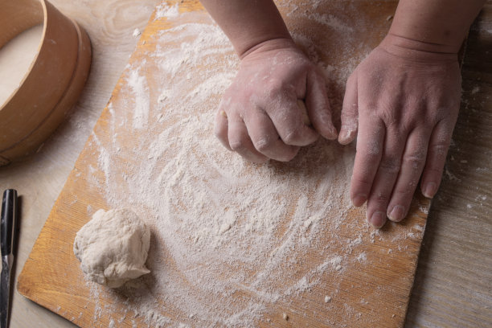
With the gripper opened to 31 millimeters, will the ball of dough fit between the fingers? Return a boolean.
False
